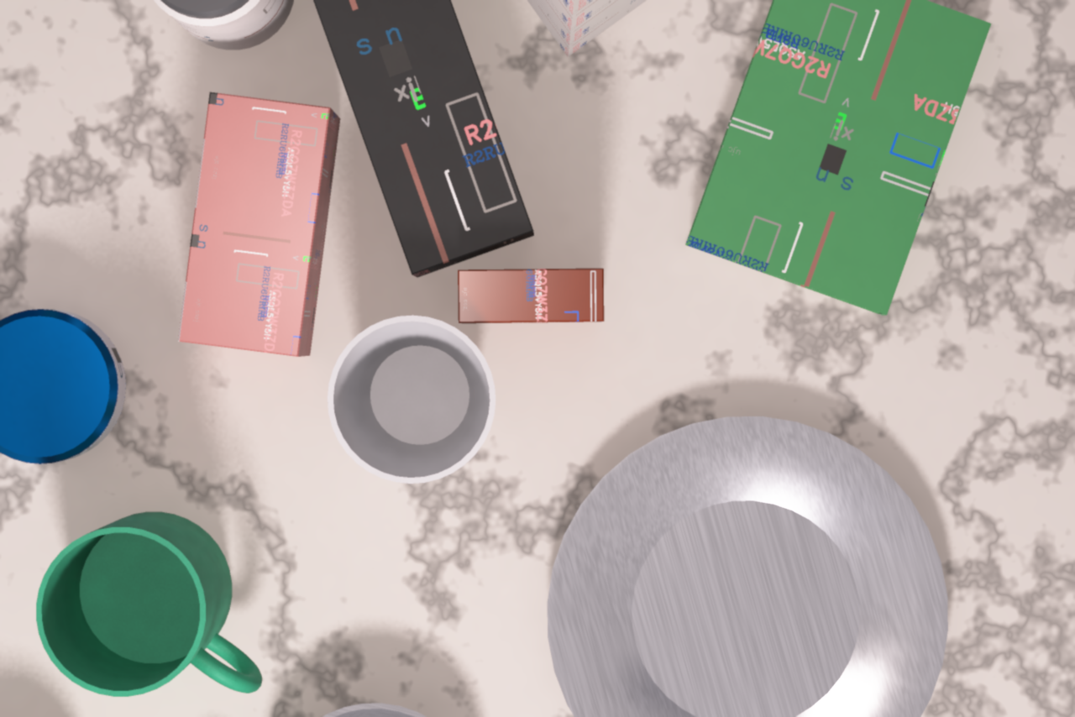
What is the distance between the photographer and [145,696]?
1.447m

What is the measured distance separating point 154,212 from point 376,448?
190 millimetres

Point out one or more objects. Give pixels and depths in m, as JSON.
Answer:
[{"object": "box", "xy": [259, 225], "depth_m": 1.371}, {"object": "mug", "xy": [140, 608], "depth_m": 1.443}]

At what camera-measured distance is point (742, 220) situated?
1423 millimetres

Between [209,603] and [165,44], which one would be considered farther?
[165,44]

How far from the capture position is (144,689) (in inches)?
52.45

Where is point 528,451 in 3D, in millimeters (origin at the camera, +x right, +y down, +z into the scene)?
(-5, 52, 1446)

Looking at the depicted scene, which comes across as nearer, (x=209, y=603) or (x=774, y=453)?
(x=209, y=603)

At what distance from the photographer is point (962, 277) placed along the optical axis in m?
1.445

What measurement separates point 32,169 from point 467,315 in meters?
0.272

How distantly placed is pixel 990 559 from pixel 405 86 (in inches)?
16.51

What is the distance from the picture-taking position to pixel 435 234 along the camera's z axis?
1.376m

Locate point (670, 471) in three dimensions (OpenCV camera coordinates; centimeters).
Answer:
(7.4, 6.3, 143.3)

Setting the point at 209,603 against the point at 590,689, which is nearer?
the point at 209,603

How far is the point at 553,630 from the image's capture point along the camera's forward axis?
1.431 meters

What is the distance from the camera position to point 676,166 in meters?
1.444

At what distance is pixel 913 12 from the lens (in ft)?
4.664

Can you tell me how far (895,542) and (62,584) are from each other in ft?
1.496
